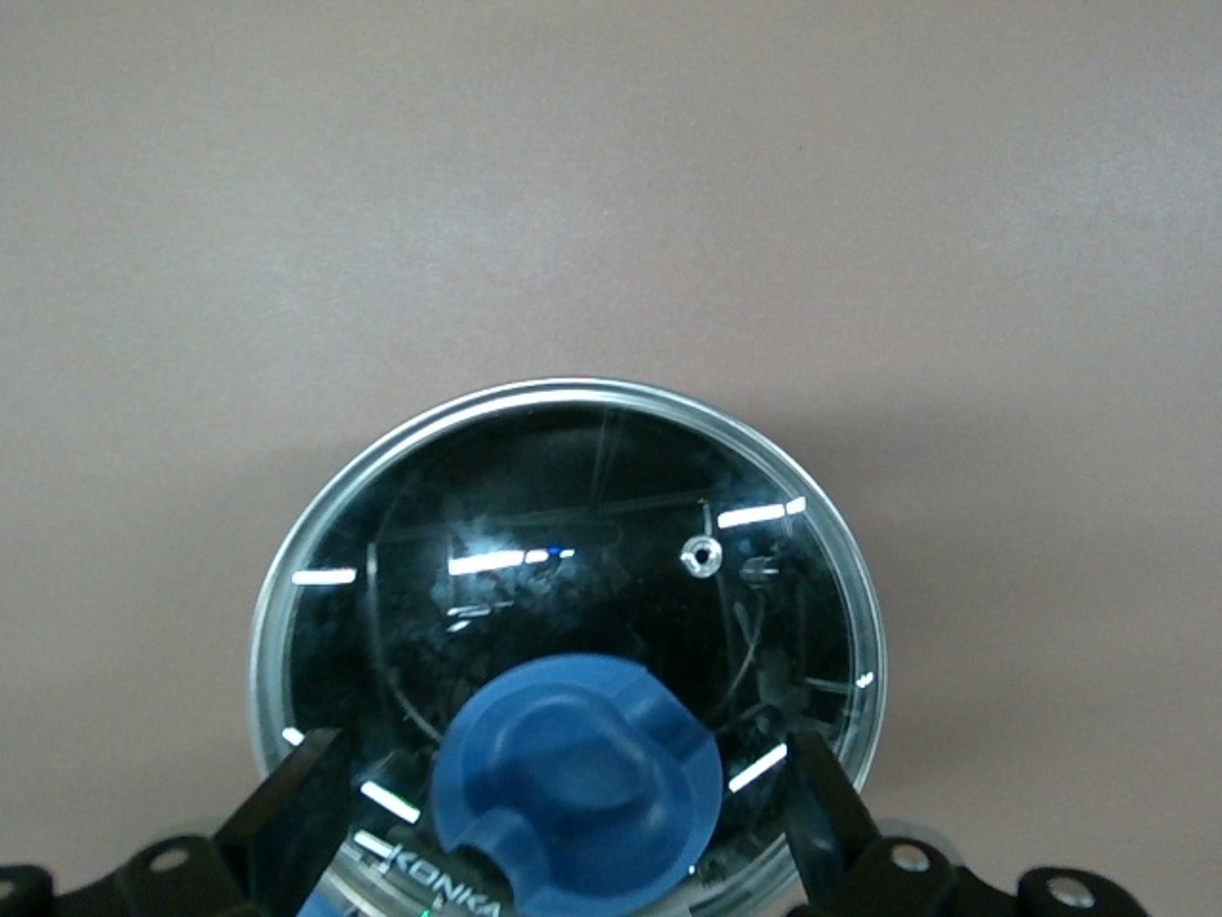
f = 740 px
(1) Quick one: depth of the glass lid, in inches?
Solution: 7.7
